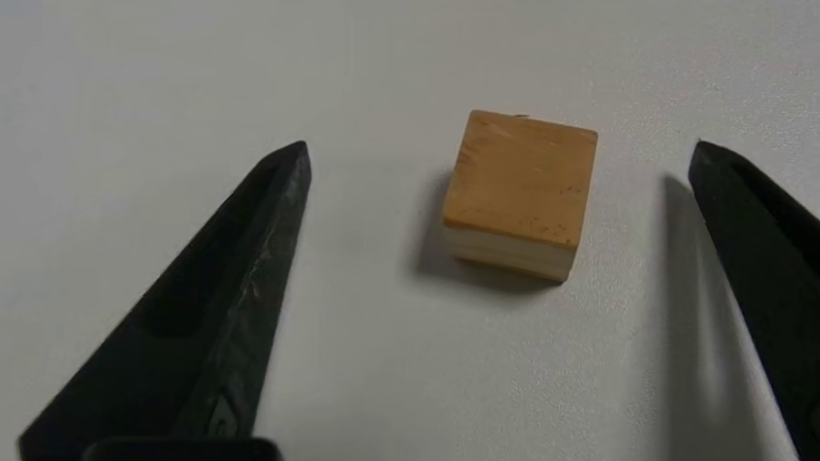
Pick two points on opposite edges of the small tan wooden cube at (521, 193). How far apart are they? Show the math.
True size ≈ 2.6 cm
Edges: (449, 178), (585, 208)
Apparent size = √((585 − 449)² + (208 − 178)²) = 139 px
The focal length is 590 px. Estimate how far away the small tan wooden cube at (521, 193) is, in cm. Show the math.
Depth = focal length × true size / apparent size = 590 × 2.6 / 139 = 11.0 cm
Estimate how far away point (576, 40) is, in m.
0.159
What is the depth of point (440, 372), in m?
0.125
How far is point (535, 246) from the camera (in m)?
0.112
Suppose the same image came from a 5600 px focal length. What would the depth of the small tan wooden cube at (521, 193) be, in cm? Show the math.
Depth = focal length × true size / apparent size = 5600 × 2.6 / 139 = 104.7 cm
